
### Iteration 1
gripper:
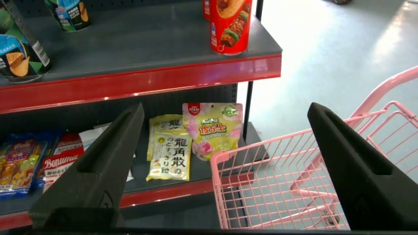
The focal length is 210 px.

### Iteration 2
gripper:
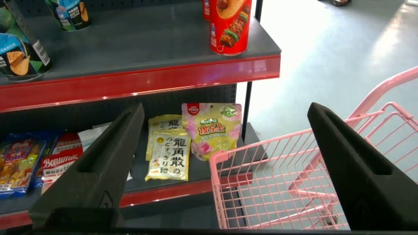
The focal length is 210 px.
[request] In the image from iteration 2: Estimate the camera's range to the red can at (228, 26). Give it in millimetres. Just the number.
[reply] 326
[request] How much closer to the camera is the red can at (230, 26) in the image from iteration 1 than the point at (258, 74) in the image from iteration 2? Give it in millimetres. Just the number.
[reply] 54
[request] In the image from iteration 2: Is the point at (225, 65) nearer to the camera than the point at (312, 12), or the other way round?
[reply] point at (225, 65)
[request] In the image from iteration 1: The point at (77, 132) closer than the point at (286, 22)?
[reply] Yes.
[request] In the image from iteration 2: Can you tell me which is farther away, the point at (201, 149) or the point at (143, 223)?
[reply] point at (143, 223)
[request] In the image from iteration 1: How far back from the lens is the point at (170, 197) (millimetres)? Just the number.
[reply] 663
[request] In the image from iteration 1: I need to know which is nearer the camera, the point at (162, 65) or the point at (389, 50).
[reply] point at (162, 65)
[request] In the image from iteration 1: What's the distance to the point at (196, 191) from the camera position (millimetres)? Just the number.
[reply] 664
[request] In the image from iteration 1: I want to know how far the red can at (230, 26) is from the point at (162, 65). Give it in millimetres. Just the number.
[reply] 123
